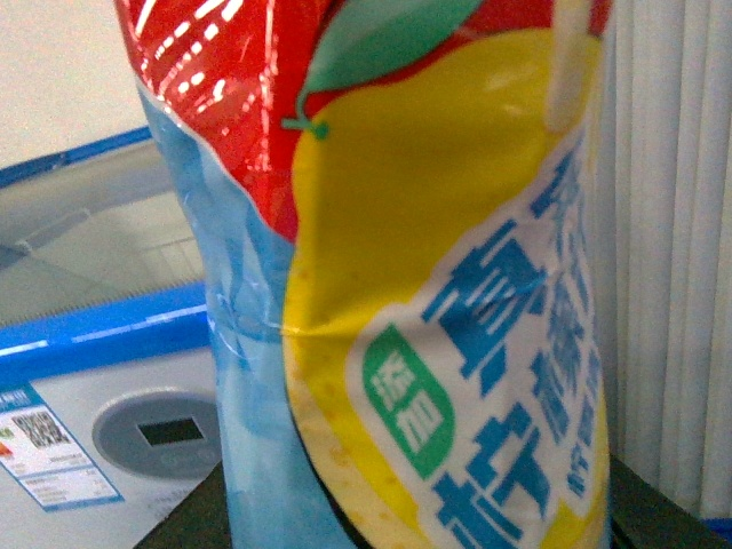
Input: What's the 3D distance the spot at pixel (x=442, y=180) to the drink bottle at (x=435, y=287) in mm? Return JSON.
Output: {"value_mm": 14}
Input: What's the 3D distance the spot at pixel (x=286, y=52) to the spot at pixel (x=92, y=437) in mm? Return JSON.
Output: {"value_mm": 273}
Input: What's the 3D distance the spot at pixel (x=486, y=174) to the spot at pixel (x=681, y=440) in mm? Return JSON.
Output: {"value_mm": 630}
Input: What's the 3D distance the spot at pixel (x=18, y=398) to the spot at pixel (x=483, y=304) in mm? Return JSON.
Output: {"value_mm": 277}
Input: I need to know which is nearer the camera, the spot at pixel (x=681, y=440) or the drink bottle at (x=435, y=287). Return JSON.
Output: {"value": "drink bottle at (x=435, y=287)"}
